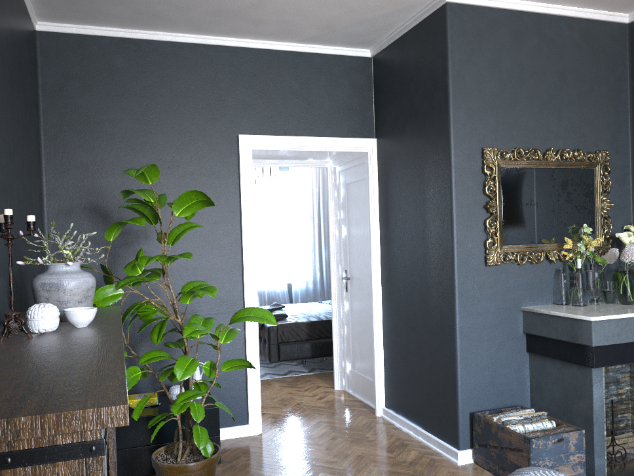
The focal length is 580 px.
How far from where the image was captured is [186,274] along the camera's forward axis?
14.0 ft

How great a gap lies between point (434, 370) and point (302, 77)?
96.1 inches

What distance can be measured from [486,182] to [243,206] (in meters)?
1.78

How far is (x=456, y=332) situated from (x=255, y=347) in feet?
5.06

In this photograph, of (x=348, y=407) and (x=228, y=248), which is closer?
(x=228, y=248)

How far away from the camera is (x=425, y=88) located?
4.00 metres

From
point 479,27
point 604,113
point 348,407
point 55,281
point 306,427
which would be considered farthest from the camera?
point 348,407

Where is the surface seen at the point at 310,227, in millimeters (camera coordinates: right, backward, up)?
(-100, -9412, 174)

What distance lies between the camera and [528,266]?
3897mm

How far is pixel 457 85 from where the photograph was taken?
3.74 meters

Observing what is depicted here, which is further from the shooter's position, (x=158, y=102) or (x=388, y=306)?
(x=388, y=306)

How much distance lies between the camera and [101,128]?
4104 mm

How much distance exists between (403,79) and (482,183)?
1054 mm

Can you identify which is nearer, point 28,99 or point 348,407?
point 28,99

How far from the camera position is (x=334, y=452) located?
3962 mm

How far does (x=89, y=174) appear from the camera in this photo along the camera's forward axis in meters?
4.07

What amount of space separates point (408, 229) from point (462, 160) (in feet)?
2.43

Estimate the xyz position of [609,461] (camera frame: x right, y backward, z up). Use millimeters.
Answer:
(1837, -3609, -1401)

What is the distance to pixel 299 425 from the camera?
4571mm

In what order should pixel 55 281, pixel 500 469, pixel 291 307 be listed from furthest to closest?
pixel 291 307
pixel 500 469
pixel 55 281

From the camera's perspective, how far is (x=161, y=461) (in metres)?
3.16

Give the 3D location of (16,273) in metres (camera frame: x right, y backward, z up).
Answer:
(-1.45, -2.81, -0.17)

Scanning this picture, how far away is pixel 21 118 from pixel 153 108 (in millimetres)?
1154
